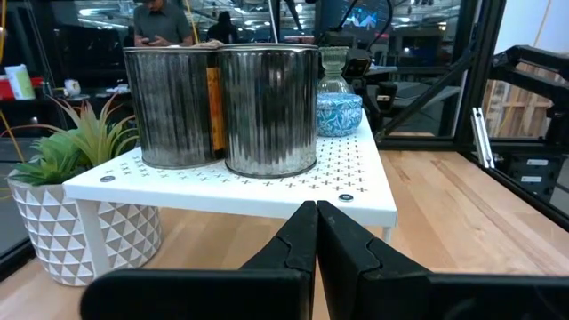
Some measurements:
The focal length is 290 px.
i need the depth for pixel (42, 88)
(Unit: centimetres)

About 214.6 centimetres.

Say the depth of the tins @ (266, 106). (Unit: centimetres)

About 19.1 centimetres.

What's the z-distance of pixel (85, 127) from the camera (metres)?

Approximately 0.295 metres.

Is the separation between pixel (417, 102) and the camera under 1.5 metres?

yep

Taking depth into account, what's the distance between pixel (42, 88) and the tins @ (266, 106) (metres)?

My estimate is 2.730 metres.

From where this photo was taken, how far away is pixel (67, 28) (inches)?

Roughly 92.1 inches from the viewpoint.

